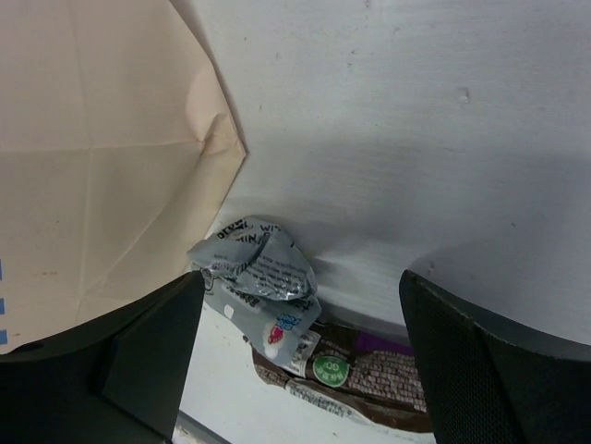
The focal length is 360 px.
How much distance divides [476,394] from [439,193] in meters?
0.066

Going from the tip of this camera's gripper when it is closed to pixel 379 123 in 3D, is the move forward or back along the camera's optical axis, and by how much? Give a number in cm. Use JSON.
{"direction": "back", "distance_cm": 2.5}

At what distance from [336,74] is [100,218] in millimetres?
105

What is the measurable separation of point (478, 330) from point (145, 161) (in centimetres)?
12.6

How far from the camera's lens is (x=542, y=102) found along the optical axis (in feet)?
0.320

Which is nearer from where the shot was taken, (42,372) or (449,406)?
(42,372)

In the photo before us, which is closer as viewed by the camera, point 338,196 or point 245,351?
point 338,196

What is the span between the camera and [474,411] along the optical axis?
8.4 centimetres

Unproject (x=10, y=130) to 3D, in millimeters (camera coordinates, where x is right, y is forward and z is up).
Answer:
(-84, 103, 28)

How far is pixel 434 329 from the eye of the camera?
110 millimetres

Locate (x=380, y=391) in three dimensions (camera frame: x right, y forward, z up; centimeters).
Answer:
(3.2, 15.0, -6.8)

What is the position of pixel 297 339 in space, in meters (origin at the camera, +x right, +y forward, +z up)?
(-0.002, 0.167, -0.051)

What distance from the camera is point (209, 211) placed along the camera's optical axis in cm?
19.3

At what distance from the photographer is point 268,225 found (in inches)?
6.76

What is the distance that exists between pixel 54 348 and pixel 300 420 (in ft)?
0.736

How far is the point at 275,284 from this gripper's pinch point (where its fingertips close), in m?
0.018

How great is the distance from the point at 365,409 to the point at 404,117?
120mm

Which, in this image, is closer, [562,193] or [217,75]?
[562,193]

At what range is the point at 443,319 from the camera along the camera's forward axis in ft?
0.335

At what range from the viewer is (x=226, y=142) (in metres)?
0.161

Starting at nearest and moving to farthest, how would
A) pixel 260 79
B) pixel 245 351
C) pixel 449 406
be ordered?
pixel 449 406
pixel 260 79
pixel 245 351

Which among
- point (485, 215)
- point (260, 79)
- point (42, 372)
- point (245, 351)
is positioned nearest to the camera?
point (42, 372)

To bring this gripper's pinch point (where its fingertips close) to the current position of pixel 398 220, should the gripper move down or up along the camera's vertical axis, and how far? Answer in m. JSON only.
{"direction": "up", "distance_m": 0.021}

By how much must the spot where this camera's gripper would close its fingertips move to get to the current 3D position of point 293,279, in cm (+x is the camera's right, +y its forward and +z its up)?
(-0.3, 1.1, -0.5)

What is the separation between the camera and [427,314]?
0.116m

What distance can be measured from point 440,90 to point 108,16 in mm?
110

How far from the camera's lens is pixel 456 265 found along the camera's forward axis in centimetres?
13.4
